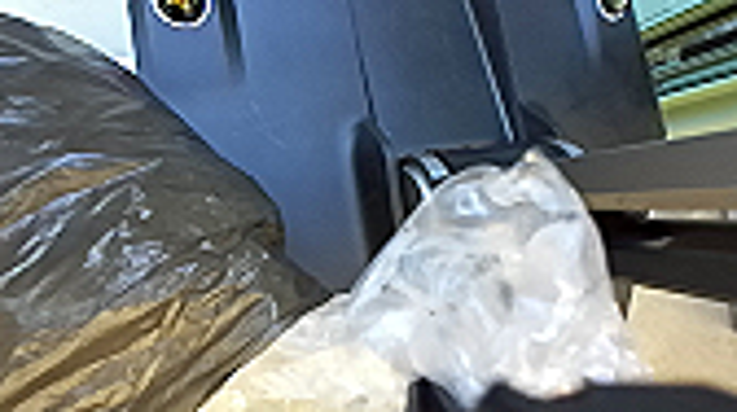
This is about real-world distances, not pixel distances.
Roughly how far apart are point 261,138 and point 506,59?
1.076ft

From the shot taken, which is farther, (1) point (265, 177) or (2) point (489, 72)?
(2) point (489, 72)

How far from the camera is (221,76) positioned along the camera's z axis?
1.343 ft

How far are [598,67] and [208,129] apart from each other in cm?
51.4

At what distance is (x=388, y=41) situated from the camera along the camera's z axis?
50.1cm

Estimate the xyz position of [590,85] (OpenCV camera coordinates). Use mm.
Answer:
(301, -165, 541)

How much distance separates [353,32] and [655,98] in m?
0.443

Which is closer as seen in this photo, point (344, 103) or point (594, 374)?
point (594, 374)

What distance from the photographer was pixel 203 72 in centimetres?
40.5

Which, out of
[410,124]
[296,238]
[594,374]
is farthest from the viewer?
[410,124]

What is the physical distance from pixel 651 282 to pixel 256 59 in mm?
393

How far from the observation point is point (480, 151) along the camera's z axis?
0.383 metres

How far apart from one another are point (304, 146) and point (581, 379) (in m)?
0.337

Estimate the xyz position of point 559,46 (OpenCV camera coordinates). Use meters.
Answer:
(0.256, -0.216, 0.536)

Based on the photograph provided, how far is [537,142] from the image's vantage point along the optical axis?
42.3cm

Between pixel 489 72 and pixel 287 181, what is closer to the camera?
pixel 287 181

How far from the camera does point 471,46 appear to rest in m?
0.536

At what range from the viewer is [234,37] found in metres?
0.419

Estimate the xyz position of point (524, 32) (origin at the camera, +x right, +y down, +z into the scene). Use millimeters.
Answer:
(204, -228, 522)

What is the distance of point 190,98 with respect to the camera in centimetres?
39.8

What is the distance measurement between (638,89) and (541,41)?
0.167 meters

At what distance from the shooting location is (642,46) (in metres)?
0.571

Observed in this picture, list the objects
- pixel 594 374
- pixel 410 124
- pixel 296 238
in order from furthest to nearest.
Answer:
pixel 410 124, pixel 296 238, pixel 594 374
